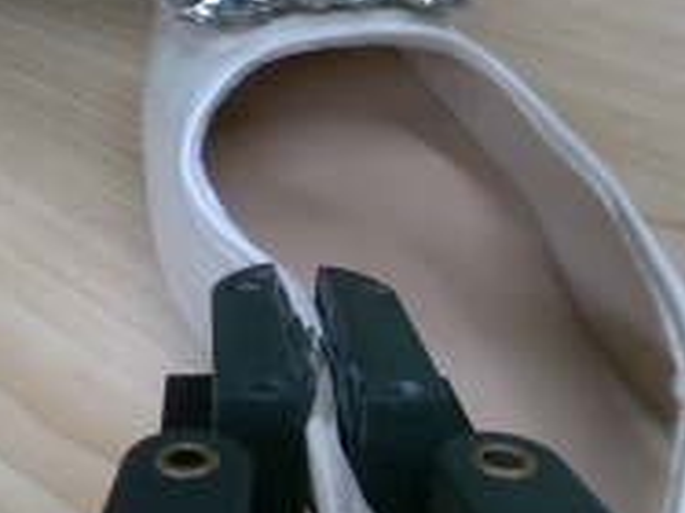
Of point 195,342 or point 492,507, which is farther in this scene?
point 195,342

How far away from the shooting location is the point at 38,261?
0.190 metres

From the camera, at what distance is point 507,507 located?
0.066 metres

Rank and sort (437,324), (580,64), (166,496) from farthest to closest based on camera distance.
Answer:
(580,64) > (437,324) > (166,496)

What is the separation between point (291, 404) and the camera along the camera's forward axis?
78 millimetres

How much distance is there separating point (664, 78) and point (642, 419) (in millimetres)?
81

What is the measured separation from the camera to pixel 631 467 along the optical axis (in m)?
0.146

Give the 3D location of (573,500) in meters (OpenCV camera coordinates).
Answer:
(0.019, 0.020, 0.068)

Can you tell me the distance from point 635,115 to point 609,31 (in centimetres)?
2.4

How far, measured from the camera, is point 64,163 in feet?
0.664

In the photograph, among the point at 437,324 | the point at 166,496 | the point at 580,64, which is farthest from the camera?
the point at 580,64

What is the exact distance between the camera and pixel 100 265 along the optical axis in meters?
0.188

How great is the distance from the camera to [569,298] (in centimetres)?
17.1

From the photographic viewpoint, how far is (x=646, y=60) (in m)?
0.193

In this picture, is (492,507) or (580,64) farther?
(580,64)

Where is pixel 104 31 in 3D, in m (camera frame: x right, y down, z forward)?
(-0.067, -0.063, 0.219)

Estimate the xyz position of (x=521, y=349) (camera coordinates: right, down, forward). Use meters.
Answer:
(0.036, 0.019, 0.168)

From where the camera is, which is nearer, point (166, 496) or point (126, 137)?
point (166, 496)

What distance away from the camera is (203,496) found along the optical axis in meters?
0.064

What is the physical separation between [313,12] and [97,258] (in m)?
0.078

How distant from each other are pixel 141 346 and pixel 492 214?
8.3 centimetres

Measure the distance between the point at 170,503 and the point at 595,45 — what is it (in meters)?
0.166

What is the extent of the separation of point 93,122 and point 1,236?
0.039 meters
